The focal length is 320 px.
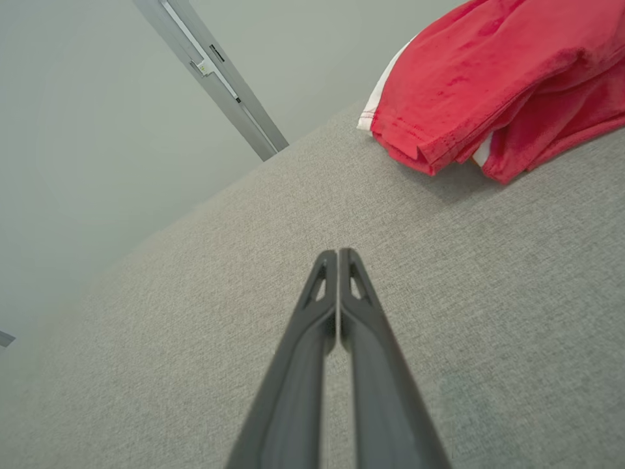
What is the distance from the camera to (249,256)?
28.5 cm

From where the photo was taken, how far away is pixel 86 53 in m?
0.589

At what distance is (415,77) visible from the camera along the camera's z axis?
227mm

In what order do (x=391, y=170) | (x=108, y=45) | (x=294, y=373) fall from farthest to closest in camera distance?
(x=108, y=45) > (x=391, y=170) > (x=294, y=373)

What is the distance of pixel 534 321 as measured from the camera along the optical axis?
0.141 meters

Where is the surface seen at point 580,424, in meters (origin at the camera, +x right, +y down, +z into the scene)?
(0.102, 0.073, 0.114)

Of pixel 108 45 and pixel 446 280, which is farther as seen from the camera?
pixel 108 45

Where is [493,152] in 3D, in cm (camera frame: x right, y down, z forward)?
(10.6, -4.8, 18.3)

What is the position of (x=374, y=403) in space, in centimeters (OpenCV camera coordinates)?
(1.2, 3.2, 6.0)

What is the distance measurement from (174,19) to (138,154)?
0.925ft

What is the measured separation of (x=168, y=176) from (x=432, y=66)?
2.216ft

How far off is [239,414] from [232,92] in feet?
2.086

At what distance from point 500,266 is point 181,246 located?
33.2 centimetres

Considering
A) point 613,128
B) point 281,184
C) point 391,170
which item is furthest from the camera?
point 281,184

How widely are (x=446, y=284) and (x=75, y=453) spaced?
0.990ft

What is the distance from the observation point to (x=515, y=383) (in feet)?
0.432

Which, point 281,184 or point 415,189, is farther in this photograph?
point 281,184

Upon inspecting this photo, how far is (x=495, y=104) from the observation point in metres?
0.163

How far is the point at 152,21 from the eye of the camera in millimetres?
577

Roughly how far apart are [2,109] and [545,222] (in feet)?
2.942

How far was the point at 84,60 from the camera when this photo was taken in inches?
23.48

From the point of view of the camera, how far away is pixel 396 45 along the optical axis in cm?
65.1

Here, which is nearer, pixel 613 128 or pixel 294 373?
pixel 294 373
